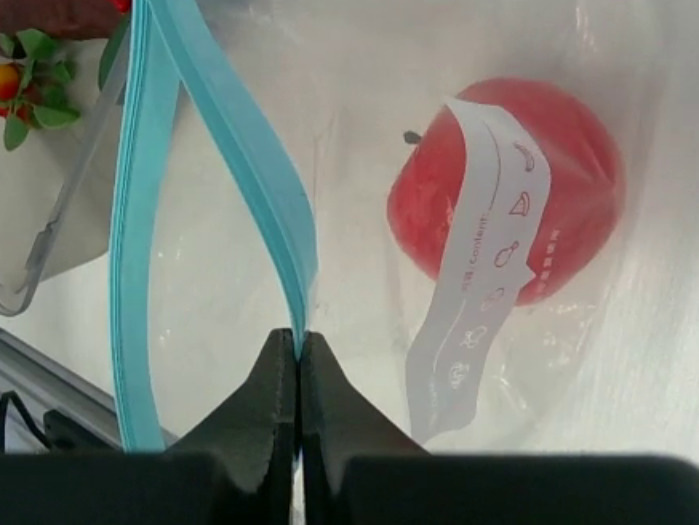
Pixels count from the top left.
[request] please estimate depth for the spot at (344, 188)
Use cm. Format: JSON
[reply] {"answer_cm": 33.0}
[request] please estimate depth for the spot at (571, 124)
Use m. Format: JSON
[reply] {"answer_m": 0.226}
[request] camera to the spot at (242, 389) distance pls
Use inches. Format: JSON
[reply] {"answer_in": 4.1}
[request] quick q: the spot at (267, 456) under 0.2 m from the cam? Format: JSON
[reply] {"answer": true}
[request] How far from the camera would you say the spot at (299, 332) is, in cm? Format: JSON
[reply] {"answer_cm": 12.7}
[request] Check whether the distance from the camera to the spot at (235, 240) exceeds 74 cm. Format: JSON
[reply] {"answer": false}
